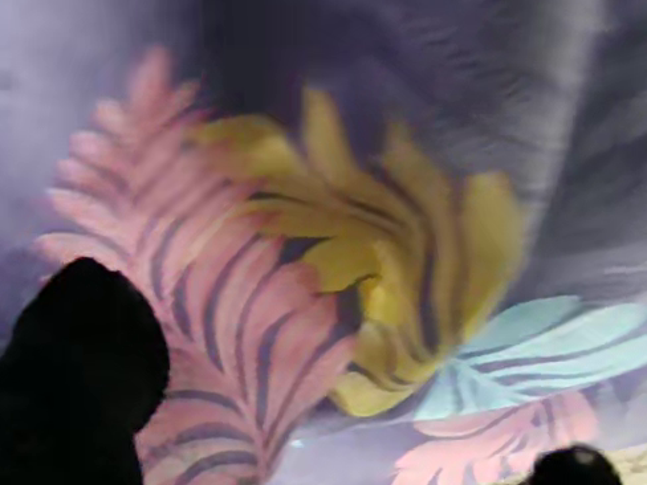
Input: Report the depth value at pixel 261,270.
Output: 5.6 in
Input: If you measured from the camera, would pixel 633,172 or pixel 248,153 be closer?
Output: pixel 248,153
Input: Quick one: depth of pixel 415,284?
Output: 5.4 in
